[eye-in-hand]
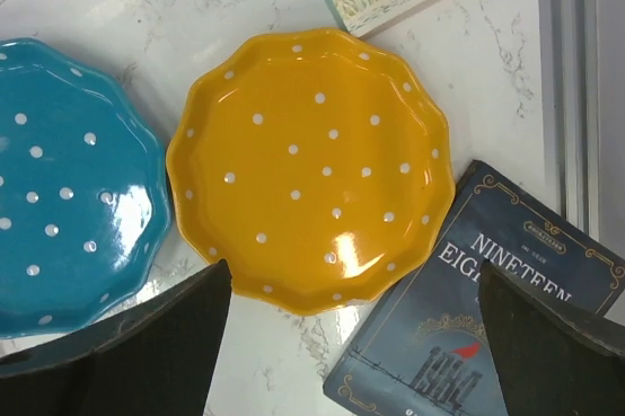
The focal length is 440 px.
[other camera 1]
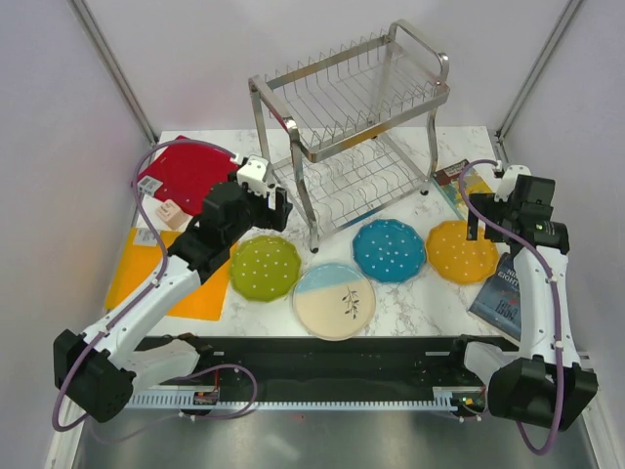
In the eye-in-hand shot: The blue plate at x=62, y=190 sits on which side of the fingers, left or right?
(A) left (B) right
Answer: A
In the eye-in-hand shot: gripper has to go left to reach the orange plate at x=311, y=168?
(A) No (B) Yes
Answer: B
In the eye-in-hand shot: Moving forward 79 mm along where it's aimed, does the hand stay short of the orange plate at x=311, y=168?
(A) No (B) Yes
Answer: B
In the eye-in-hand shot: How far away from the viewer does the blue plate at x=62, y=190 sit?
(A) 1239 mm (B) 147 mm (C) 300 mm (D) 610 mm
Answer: C
